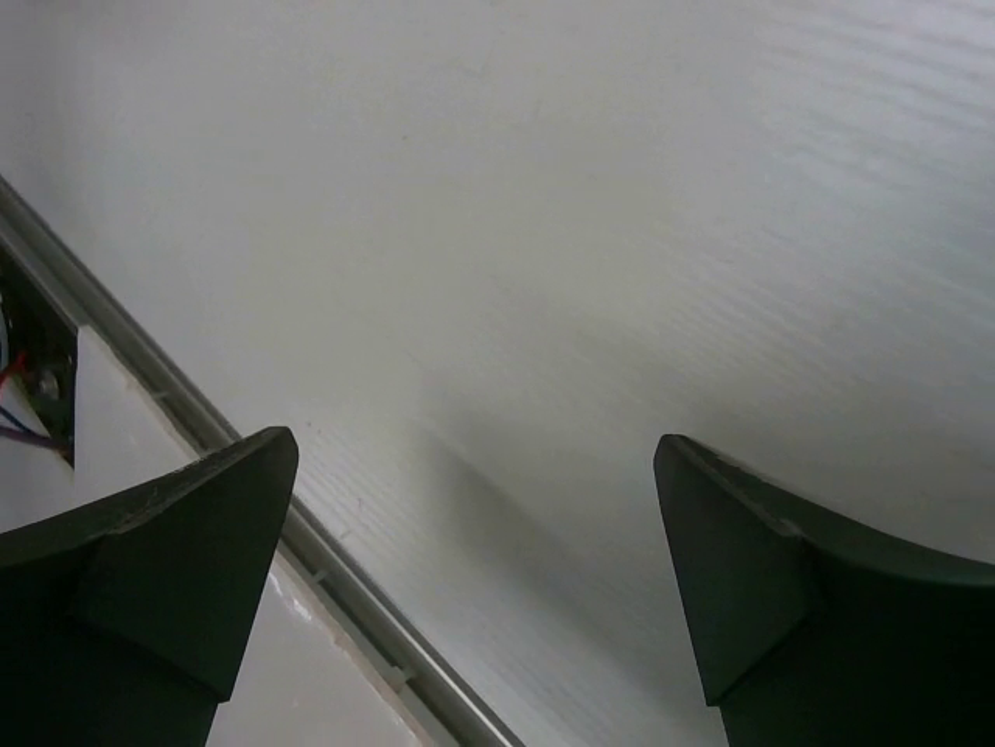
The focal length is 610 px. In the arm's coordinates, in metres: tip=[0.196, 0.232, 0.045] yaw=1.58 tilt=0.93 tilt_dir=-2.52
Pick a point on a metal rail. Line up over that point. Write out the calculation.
Metal rail: at (42, 257)
Spot straight below the gripper: (543, 426)
Gap right in the picture ≈ -0.387 m
Gap up in the picture ≈ 0.053 m
Picture right, in the arm's axes = (cos(yaw), sin(yaw)) = (cos(1.58), sin(1.58)) = (-0.009, 1.000)
Picture up, in the arm's axes = (-sin(yaw), cos(yaw)) = (-1.000, -0.009)
Move = gap right × picture right + gap up × picture up = -0.387 × (-0.009, 1.000) + 0.053 × (-1.000, -0.009) = (-0.050, -0.387) m
New position = tip + move = (0.196, 0.232) + (-0.050, -0.387) = (0.146, -0.155) m
Length of the move = √((-0.050)² + (-0.387)²) = 0.390 m
Lined up before the move (within 0.02 m)? 0.390 ≥ 0.02, so no
